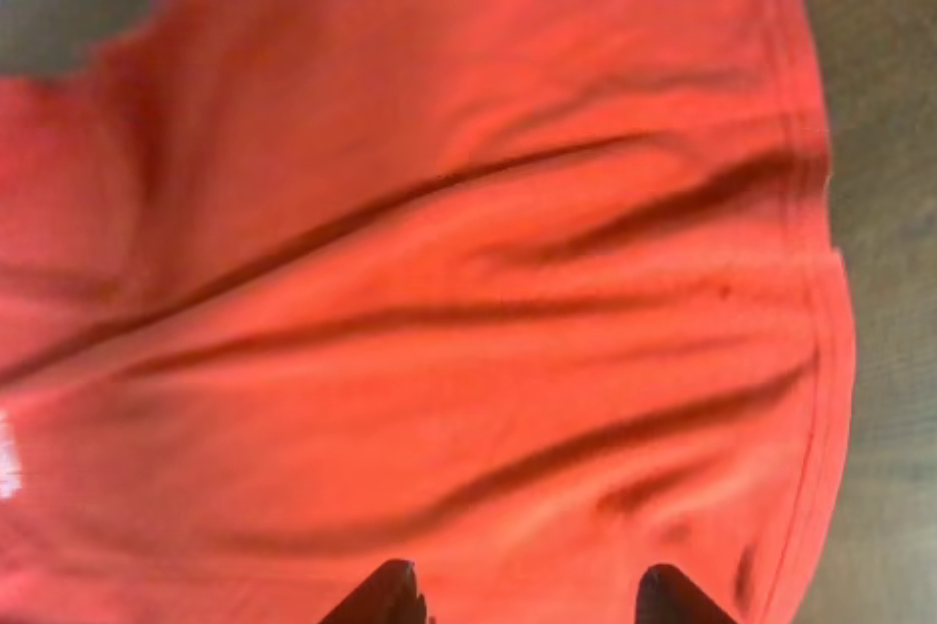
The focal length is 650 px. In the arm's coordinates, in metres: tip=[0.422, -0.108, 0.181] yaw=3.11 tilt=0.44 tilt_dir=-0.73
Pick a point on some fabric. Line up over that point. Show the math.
Fabric: at (369, 290)
Going straight down, the gripper lands at: (680, 377)
Error right in the picture ≈ -0.148 m
Error up in the picture ≈ 0.033 m
Picture right, in the arm's axes = (cos(yaw), sin(yaw)) = (cos(3.11), sin(3.11)) = (-1.000, 0.032)
Picture up, in the arm's axes = (-sin(yaw), cos(yaw)) = (-0.032, -1.000)
Move = error right * picture right + error up * picture up = -0.148 * (-1.000, 0.032) + 0.033 * (-0.032, -1.000) = (0.147, -0.038) m
New position = tip + move = (0.422, -0.108) + (0.147, -0.038) = (0.569, -0.146) m
Distance to move = sqrt(0.147^2 + (-0.038)^2) = 0.152 m
Already lined up (within 0.02 m)? 0.152 >= 0.02, so no
